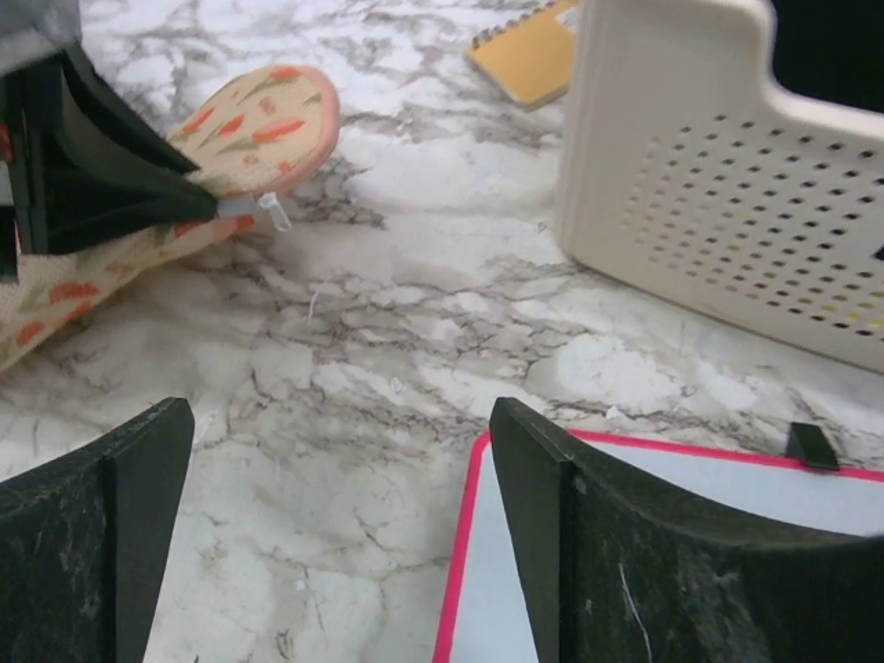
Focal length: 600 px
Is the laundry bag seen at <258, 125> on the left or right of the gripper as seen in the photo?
left
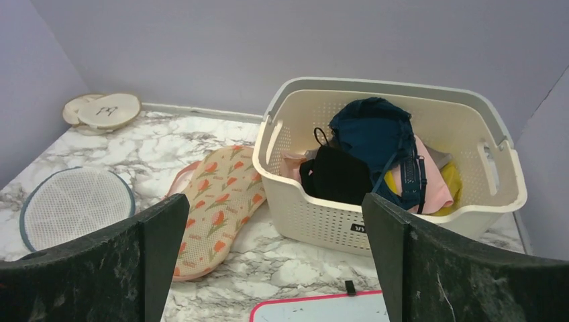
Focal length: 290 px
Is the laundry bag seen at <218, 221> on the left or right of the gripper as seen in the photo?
left
